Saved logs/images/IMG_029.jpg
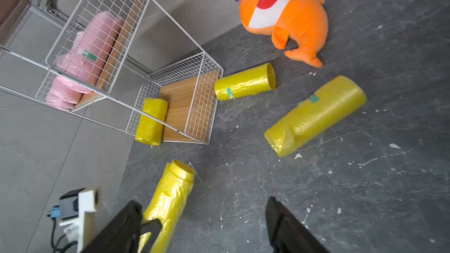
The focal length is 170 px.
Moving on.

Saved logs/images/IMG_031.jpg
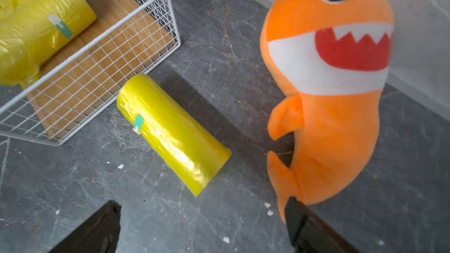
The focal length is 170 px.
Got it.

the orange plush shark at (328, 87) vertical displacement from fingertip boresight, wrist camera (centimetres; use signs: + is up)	3.7
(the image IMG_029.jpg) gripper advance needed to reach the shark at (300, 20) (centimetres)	28.6
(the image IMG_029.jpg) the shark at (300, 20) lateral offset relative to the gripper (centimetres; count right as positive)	16.6
